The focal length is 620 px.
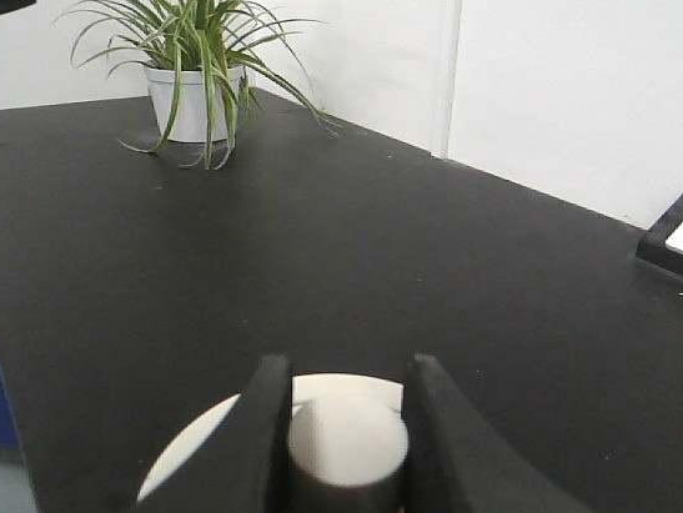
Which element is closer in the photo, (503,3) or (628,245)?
(628,245)

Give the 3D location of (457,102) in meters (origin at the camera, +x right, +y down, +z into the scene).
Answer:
(0.197, -0.262, 1.036)

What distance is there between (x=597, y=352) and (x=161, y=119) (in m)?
0.870

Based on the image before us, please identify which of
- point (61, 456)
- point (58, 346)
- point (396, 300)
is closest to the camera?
point (61, 456)

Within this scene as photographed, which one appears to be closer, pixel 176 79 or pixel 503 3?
pixel 503 3

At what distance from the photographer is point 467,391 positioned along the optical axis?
49.1 cm

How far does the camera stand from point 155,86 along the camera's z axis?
109.5 centimetres

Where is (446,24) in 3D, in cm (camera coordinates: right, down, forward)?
(17.4, -38.7, 101.2)

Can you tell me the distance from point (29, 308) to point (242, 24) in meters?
0.788

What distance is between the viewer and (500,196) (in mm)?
902

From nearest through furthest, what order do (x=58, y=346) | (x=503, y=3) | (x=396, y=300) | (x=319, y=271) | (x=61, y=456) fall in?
(x=61, y=456), (x=58, y=346), (x=396, y=300), (x=319, y=271), (x=503, y=3)

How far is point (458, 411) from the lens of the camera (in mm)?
95

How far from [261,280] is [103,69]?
3.309 ft

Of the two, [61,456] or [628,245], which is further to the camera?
[628,245]

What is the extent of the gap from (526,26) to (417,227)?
352mm

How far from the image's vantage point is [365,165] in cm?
103.0

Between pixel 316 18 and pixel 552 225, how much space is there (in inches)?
30.54

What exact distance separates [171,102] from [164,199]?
0.293 meters

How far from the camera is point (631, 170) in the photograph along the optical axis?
800 mm

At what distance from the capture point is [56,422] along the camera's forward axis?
452 millimetres

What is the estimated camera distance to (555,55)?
0.852 metres

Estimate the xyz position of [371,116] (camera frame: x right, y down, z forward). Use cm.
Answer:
(6.0, -28.7, 124.2)

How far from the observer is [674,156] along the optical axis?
74.8cm
